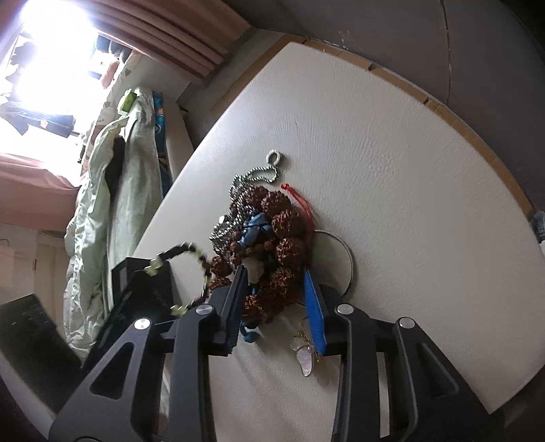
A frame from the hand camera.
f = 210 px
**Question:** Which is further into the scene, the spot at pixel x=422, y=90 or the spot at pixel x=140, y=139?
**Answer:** spot at pixel x=140, y=139

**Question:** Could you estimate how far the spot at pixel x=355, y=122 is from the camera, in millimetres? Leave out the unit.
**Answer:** 125

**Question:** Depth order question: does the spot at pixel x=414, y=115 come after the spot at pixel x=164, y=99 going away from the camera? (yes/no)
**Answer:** No

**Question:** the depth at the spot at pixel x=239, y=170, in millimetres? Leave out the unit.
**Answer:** 188

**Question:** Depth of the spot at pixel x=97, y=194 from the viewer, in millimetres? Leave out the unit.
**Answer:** 548

